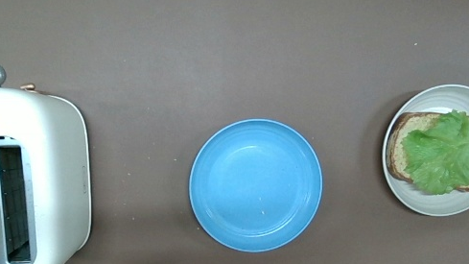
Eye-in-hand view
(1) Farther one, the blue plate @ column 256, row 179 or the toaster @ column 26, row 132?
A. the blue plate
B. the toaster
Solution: A.
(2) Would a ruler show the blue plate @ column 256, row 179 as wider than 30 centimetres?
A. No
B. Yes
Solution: A.
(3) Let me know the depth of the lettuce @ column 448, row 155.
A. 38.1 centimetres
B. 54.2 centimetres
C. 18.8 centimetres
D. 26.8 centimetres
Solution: B.
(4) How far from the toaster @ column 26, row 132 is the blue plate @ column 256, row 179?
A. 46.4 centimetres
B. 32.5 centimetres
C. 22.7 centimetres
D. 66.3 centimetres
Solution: B.
